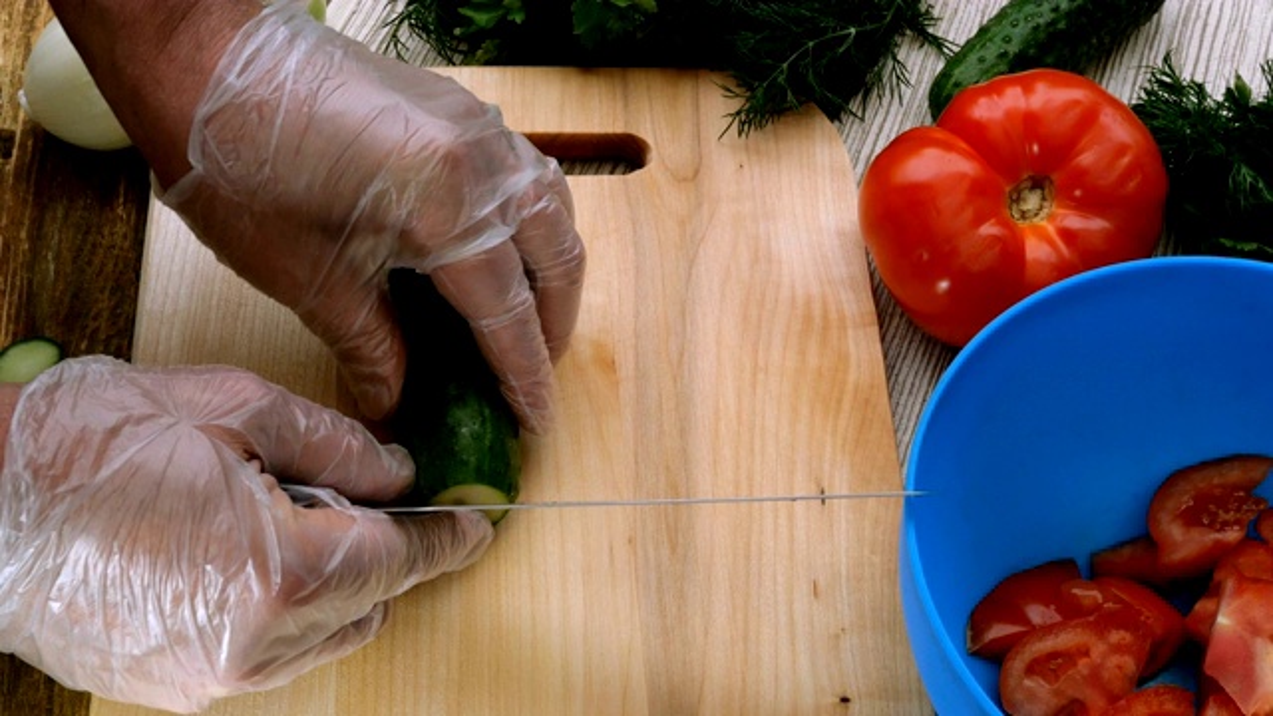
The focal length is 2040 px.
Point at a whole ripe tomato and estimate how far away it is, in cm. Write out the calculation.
Position in the image: (1009, 197)
Edge pixels: (878, 261), (1148, 134)
Size in pixels = sqrt((1148 - 878)^2 + (261 - 134)^2) = 298 px
Actual size: about 9.9 cm
Distance from the camera = focal length * actual size / size in pixels = 2040 * 9.9 / 298 = 67.8 cm
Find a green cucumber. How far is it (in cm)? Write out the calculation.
Position in the image: (450, 406)
Edge pixels: (412, 271), (492, 520)
Size in pixels = sqrt((492 - 412)^2 + (520 - 271)^2) = 262 px
Actual size: about 8.3 cm
Distance from the camera = focal length * actual size / size in pixels = 2040 * 8.3 / 262 = 64.6 cm
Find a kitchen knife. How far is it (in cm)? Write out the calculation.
Position in the image: (663, 502)
Edge pixels: (376, 510), (925, 494)
Size in pixels = sqrt((925 - 376)^2 + (510 - 494)^2) = 549 px
Actual size: about 17.6 cm
Distance from the camera = focal length * actual size / size in pixels = 2040 * 17.6 / 549 = 65.4 cm
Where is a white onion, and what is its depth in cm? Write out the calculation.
Position in the image: (66, 94)
Edge pixels: (34, 46), (102, 148)
Size in pixels = sqrt((102 - 34)^2 + (148 - 46)^2) = 123 px
Actual size: about 4.3 cm
Distance from the camera = focal length * actual size / size in pixels = 2040 * 4.3 / 123 = 71.3 cm
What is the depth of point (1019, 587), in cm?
64.2
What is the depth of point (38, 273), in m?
0.742
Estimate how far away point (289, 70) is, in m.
0.623
